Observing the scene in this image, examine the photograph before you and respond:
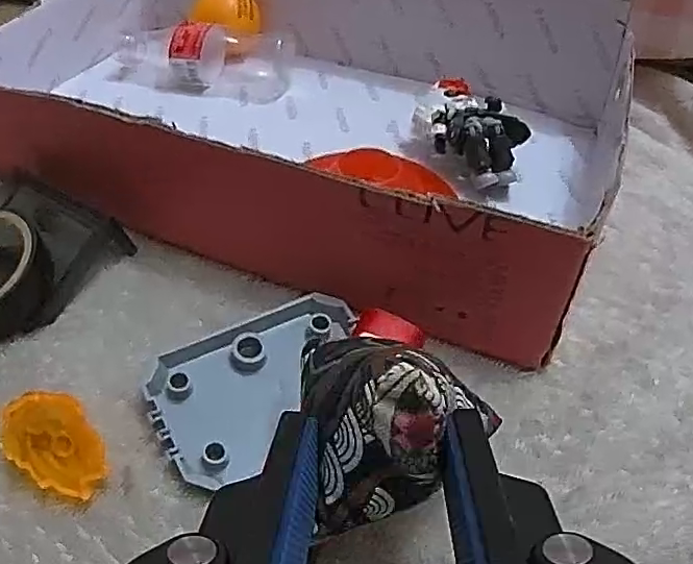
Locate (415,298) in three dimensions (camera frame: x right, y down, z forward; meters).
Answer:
(0.021, 0.005, 0.192)

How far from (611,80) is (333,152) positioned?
138mm

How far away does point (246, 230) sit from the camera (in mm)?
205

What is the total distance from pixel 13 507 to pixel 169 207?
112 millimetres

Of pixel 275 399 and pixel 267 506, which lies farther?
pixel 275 399

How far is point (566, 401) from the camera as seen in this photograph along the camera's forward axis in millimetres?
183

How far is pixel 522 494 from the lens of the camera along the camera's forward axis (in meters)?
0.10

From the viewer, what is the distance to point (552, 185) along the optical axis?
26.2 centimetres

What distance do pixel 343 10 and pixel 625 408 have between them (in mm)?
243

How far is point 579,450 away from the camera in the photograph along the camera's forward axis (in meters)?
0.17

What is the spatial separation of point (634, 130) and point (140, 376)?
0.26 m

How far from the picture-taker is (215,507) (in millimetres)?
93

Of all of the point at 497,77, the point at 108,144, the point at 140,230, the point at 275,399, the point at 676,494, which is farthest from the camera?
the point at 497,77

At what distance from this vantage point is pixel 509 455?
17.0 centimetres

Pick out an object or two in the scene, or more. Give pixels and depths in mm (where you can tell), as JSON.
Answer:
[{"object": "clear bottle", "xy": [207, 60]}, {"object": "orange ball", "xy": [230, 8], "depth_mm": 314}, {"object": "orange translucent disc", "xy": [53, 446], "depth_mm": 154}, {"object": "dark patterned fabric pouch", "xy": [385, 431], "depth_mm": 111}, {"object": "grey studded plate", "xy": [228, 399], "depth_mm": 176}, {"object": "open red box", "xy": [280, 233], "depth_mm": 199}]

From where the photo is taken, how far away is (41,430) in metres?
0.15

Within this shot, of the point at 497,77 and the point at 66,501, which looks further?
the point at 497,77

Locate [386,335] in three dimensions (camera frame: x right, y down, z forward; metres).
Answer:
(0.011, 0.015, 0.177)
